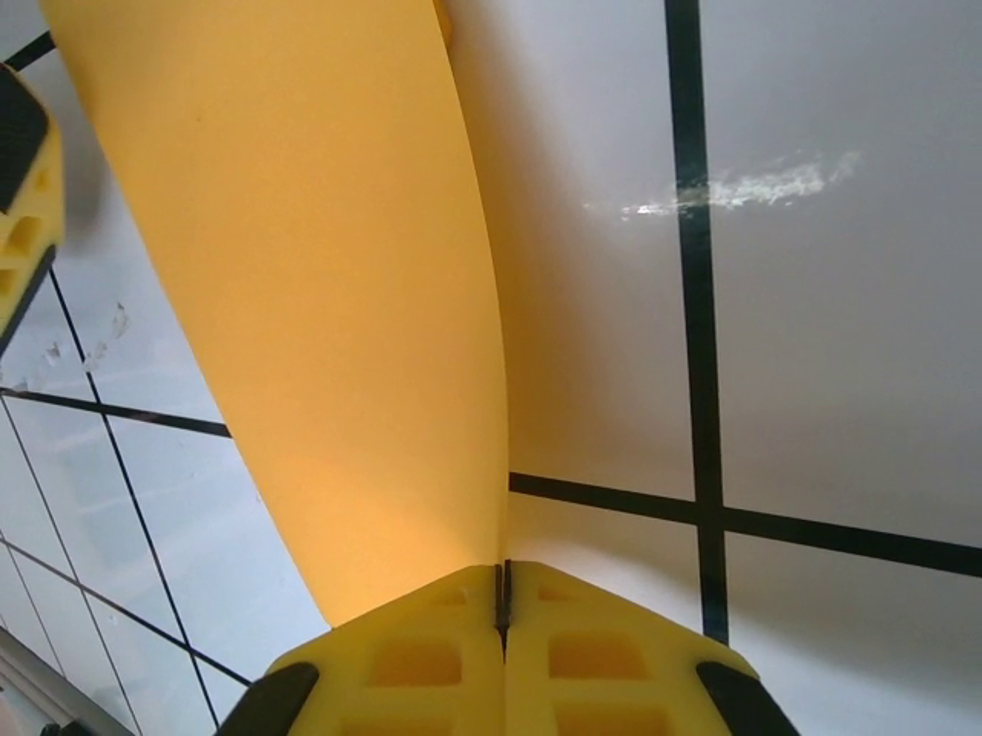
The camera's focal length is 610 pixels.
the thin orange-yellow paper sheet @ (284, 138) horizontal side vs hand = left
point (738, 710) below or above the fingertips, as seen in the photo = below
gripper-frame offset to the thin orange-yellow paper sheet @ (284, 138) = left 3.7 cm, up 6.2 cm, forward 4.2 cm
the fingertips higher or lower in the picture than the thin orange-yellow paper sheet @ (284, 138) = lower
